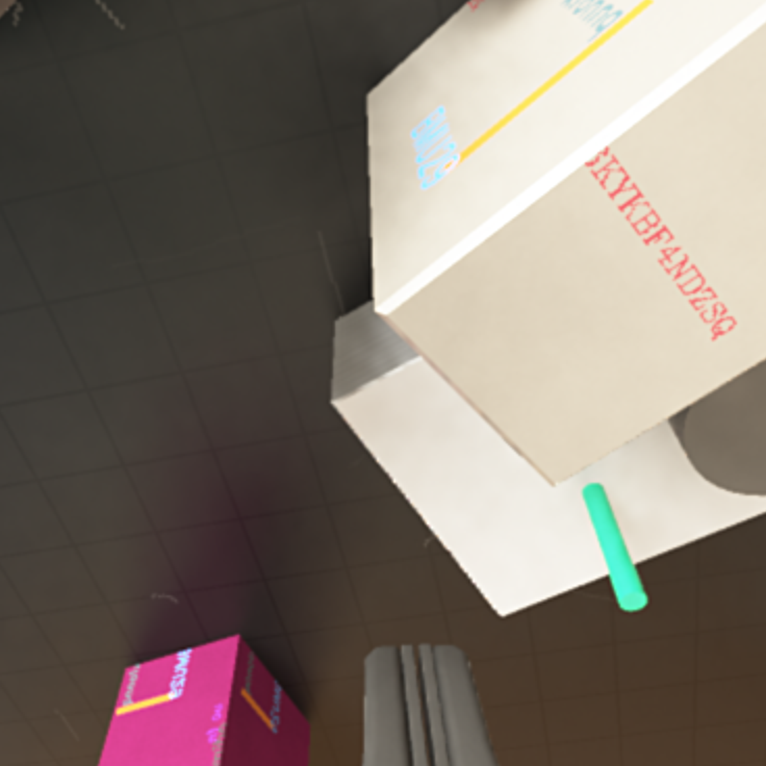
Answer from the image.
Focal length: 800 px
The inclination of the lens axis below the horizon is 56°.
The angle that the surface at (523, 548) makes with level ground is 0°.
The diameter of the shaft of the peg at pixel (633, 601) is 0.4 cm.
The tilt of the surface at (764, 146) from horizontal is 0°.
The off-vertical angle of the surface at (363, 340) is 0°.
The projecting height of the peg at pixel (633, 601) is 2.8 cm.
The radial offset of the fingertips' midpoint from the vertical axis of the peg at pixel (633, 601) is 4.3 cm.
